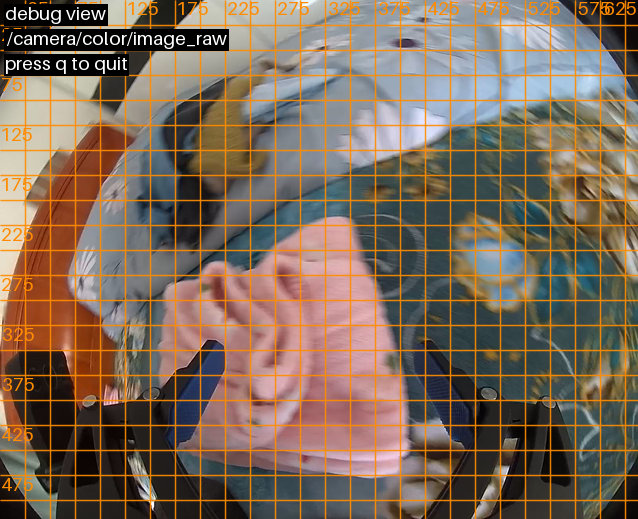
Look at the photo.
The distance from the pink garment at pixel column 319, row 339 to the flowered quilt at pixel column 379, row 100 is 252 mm.
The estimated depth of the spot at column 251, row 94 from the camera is 311 mm.
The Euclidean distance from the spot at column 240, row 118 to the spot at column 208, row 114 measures 69 mm.
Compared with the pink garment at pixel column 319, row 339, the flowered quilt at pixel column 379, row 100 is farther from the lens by 41 mm.
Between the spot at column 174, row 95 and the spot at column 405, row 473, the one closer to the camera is the spot at column 405, row 473.
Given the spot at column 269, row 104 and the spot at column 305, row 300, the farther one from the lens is the spot at column 269, row 104.
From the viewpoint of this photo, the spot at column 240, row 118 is 289 mm away.
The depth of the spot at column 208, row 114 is 298 mm.
